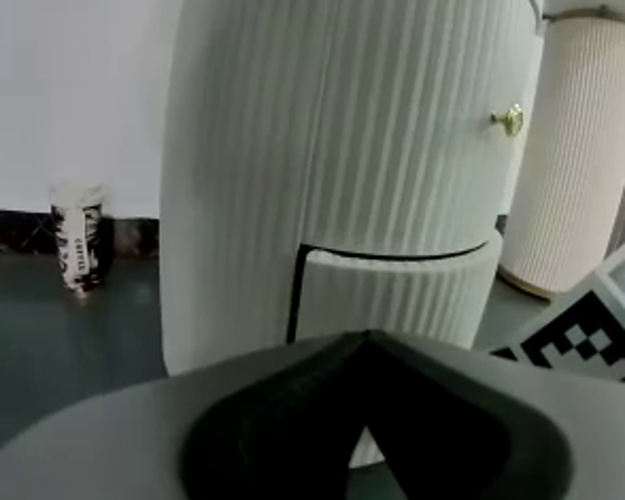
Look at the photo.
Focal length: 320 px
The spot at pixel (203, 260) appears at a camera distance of 0.259 m.
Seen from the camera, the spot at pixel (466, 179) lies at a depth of 0.213 m.
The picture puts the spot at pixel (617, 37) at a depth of 0.418 m.
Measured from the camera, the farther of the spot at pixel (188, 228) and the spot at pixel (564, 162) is the spot at pixel (564, 162).
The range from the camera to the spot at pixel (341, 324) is 0.238 m.
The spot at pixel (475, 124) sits 0.195 m from the camera.
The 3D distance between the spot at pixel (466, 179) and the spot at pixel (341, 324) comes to 0.141 m.
